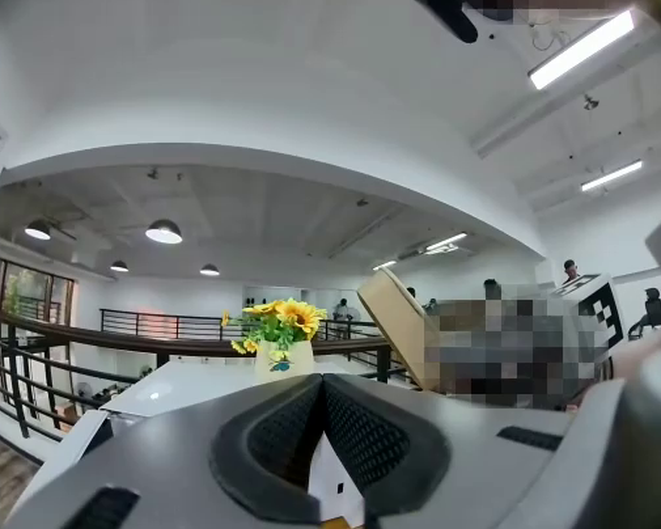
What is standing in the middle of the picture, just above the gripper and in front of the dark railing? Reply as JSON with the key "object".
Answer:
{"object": "vase of yellow flowers"}
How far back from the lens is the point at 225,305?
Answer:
Around 4.83 m.
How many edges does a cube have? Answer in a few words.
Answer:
Twelve edges
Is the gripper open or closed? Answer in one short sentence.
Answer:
The gripper's two jaws look closed, meeting at their tips.
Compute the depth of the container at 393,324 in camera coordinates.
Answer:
Around 0.21 m.
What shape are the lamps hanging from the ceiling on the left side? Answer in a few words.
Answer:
Rounded domes
